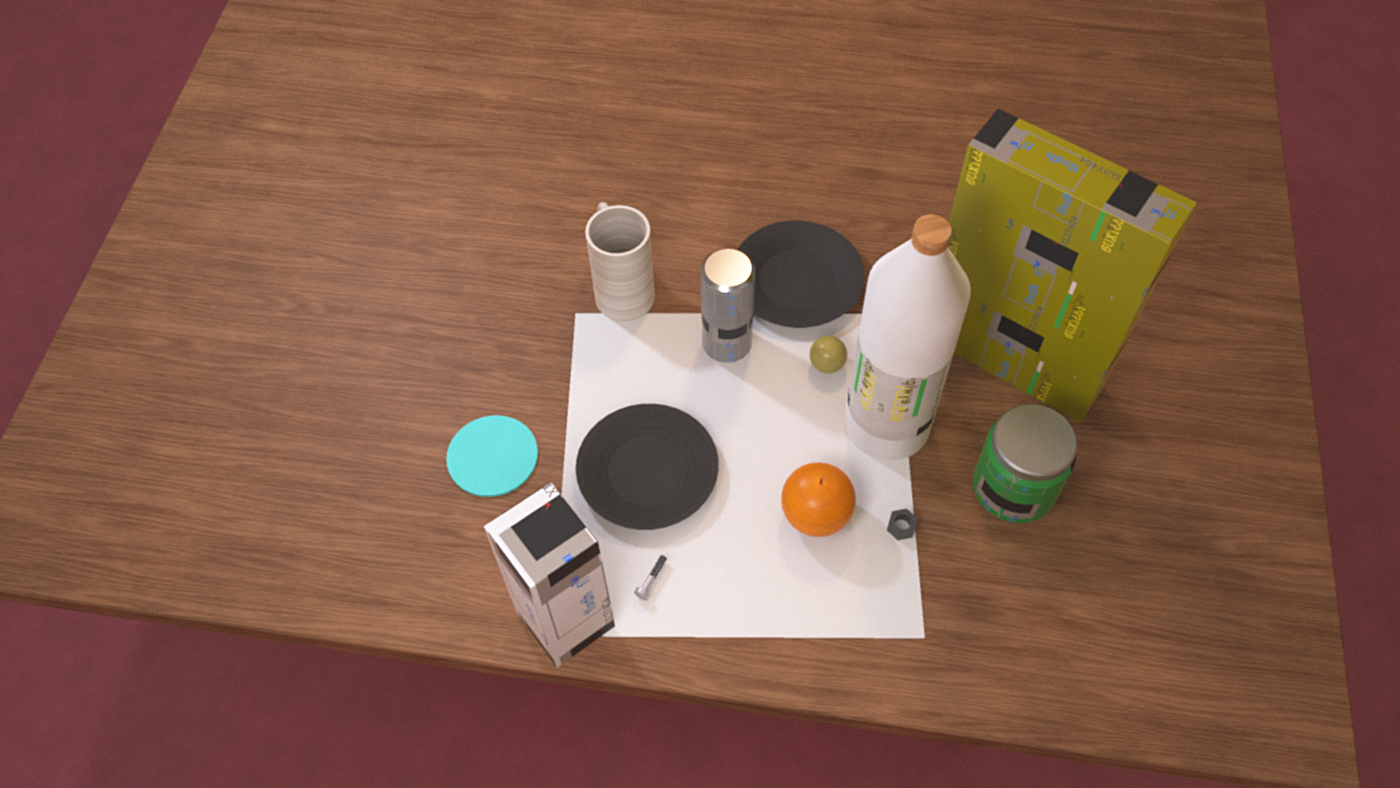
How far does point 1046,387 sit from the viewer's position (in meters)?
1.24

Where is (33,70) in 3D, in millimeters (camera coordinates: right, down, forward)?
(-1327, -644, 2432)

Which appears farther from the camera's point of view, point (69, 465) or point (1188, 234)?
point (1188, 234)

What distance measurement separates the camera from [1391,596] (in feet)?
5.97

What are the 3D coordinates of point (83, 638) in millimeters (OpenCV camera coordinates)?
(-914, 363, 1811)

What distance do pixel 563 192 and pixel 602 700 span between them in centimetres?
75.2

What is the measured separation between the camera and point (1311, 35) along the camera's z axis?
2.44m

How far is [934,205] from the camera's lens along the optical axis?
140.0 centimetres

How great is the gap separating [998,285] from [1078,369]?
116 mm

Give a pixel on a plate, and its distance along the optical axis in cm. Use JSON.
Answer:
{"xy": [647, 466], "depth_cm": 122.3}

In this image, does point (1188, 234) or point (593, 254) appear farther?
point (1188, 234)

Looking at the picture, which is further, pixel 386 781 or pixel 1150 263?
pixel 386 781

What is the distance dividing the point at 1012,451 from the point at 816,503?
18.5cm

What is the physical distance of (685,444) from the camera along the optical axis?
4.038 feet

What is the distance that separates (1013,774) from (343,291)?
43.32 inches

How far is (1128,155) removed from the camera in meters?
1.44

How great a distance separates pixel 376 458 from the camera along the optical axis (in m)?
1.24

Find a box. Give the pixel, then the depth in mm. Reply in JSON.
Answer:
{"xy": [553, 573], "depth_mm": 966}

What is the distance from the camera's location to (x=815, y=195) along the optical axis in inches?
55.51
